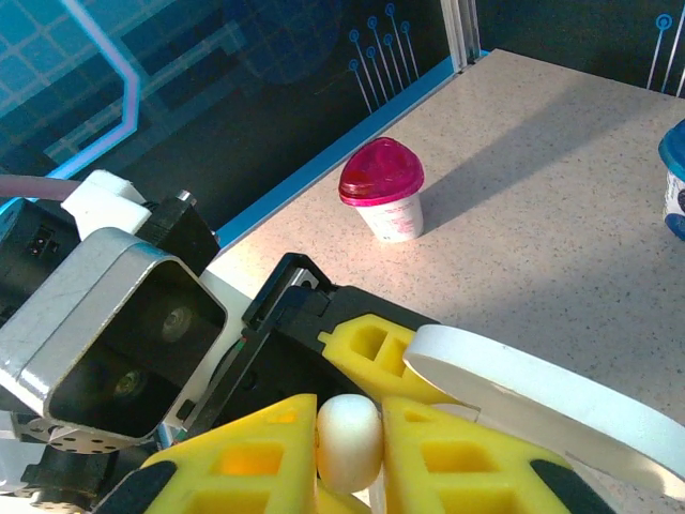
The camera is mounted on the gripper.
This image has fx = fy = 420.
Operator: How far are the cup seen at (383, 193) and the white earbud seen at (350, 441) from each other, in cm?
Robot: 39.9 cm
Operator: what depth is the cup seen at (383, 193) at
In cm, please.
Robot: 46.1 cm
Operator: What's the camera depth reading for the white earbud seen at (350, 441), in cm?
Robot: 8.0 cm
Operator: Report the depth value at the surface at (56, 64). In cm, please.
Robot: 48.4 cm
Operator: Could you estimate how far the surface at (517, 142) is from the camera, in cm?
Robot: 56.9 cm
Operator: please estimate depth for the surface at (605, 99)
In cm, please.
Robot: 55.9 cm
